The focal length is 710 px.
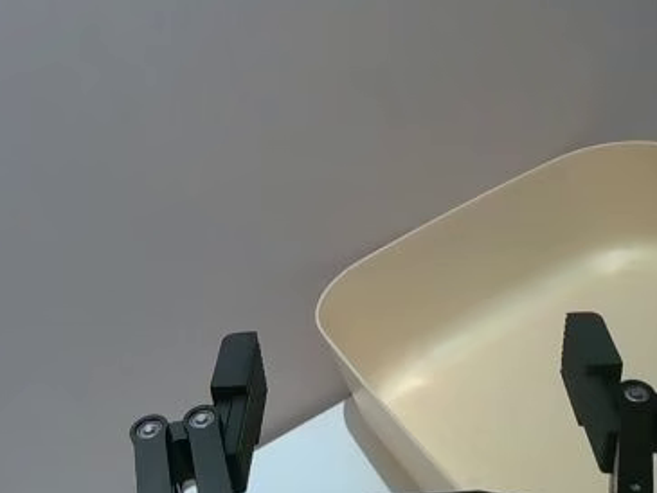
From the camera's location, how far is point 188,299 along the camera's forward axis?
1.239 feet

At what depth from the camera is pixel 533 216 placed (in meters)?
0.443

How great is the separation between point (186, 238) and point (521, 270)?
21.1cm

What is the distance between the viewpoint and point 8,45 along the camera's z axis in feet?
1.008

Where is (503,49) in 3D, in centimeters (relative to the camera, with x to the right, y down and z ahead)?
(10.4, -11.7, 41.0)

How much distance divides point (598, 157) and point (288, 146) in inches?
8.18

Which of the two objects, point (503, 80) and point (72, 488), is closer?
point (72, 488)

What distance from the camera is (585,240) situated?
46.0cm

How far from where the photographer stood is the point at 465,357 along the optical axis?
0.423 metres

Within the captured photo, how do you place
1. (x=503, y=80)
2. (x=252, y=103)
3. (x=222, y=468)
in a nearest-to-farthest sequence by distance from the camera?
(x=222, y=468)
(x=252, y=103)
(x=503, y=80)

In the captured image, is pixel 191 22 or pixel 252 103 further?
pixel 252 103

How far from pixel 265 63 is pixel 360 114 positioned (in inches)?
2.42

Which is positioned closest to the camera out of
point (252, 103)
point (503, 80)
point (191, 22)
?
point (191, 22)

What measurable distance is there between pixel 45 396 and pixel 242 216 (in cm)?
13.0

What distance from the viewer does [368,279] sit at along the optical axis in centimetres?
40.5

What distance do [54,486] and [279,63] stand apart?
0.245 m

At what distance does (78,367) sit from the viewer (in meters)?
0.365

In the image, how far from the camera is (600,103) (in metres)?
0.453

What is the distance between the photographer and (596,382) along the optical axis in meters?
0.162

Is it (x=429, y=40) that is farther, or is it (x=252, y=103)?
(x=429, y=40)

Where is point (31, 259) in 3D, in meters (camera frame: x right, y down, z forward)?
(-0.137, 0.006, 0.340)

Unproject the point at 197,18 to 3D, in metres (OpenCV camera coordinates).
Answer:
(-0.062, -0.108, 0.335)

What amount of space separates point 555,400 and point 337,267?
139mm
